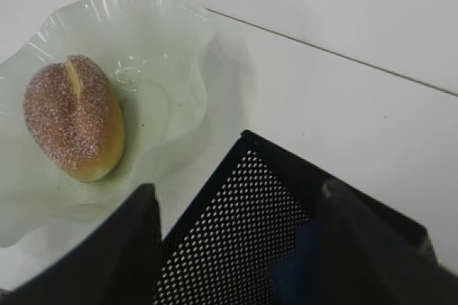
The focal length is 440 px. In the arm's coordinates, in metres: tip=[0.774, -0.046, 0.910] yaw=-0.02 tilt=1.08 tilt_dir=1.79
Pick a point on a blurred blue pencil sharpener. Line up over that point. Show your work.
Blurred blue pencil sharpener: pixel (306, 264)
Going straight down, the gripper lands at: (337, 291)
Gap right in the image ~ -0.008 m
Gap up in the image ~ 0.007 m
Image right, in the arm's axes = (cos(yaw), sin(yaw)) = (cos(-0.02), sin(-0.02)) = (1.000, -0.020)
Image up, in the arm's axes = (-sin(yaw), cos(yaw)) = (0.020, 1.000)
Move = gap right * image right + gap up * image up = -0.008 * (1.000, -0.020) + 0.007 * (0.020, 1.000) = (-0.008, 0.007) m
New position = tip + move = (0.774, -0.046) + (-0.008, 0.007) = (0.766, -0.039) m
Distance to move = sqrt((-0.008)**2 + 0.007**2) = 0.011 m
Lined up before the move (within 0.02 m)? 0.011 < 0.02, so yes
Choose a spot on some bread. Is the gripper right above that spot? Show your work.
Bread: pixel (74, 116)
Going straight down, the gripper lands at: (337, 291)
Gap right in the image ~ -0.155 m
Gap up in the image ~ 0.119 m
Image right, in the arm's axes = (cos(yaw), sin(yaw)) = (cos(-0.02), sin(-0.02)) = (1.000, -0.020)
Image up, in the arm's axes = (-sin(yaw), cos(yaw)) = (0.020, 1.000)
Move = gap right * image right + gap up * image up = -0.155 * (1.000, -0.020) + 0.119 * (0.020, 1.000) = (-0.153, 0.122) m
New position = tip + move = (0.774, -0.046) + (-0.153, 0.122) = (0.621, 0.076) m
Distance to move = sqrt((-0.153)**2 + 0.122**2) = 0.196 m
Lined up (within 0.02 m)? 0.196 >= 0.02, so no
